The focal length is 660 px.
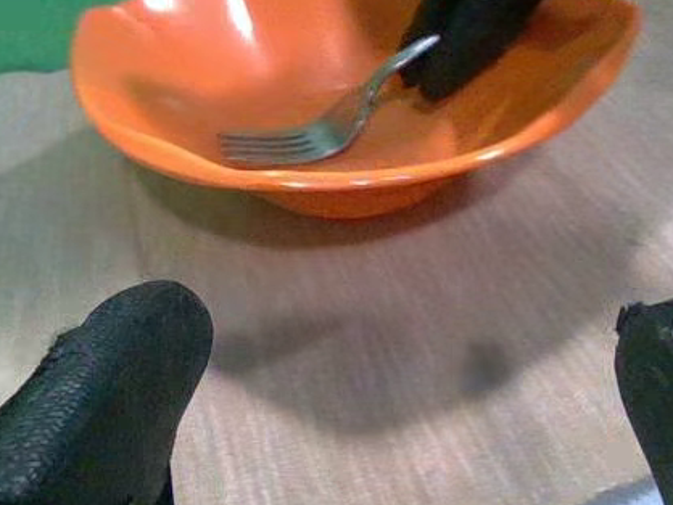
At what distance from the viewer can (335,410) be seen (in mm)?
184

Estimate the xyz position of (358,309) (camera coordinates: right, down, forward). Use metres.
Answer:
(0.007, 0.018, 0.209)

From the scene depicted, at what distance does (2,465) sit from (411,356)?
0.145 metres

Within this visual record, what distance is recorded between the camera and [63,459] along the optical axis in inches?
2.42

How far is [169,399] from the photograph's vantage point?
0.087m

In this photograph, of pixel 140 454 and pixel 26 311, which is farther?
pixel 26 311

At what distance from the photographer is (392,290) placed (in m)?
0.213

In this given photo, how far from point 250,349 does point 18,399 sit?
138mm

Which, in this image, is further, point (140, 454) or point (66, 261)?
point (66, 261)

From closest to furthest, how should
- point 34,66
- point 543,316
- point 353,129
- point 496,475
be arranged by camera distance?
point 496,475 < point 543,316 < point 353,129 < point 34,66

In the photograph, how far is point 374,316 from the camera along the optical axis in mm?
207

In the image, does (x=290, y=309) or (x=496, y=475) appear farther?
(x=290, y=309)

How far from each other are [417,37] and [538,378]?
0.145 metres

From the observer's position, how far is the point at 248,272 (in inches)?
8.98

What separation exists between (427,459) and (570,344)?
0.055 metres

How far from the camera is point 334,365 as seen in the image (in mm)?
195

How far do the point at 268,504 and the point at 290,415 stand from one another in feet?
0.085

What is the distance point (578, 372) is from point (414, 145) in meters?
0.112

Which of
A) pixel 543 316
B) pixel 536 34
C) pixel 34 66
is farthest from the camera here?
pixel 34 66

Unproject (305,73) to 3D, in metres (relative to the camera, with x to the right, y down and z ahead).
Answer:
(-0.014, -0.080, 0.294)

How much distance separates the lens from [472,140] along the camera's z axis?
0.780ft

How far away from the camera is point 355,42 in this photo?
0.956 feet

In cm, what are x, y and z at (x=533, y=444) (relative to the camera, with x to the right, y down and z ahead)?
(5.1, 5.0, 16.8)
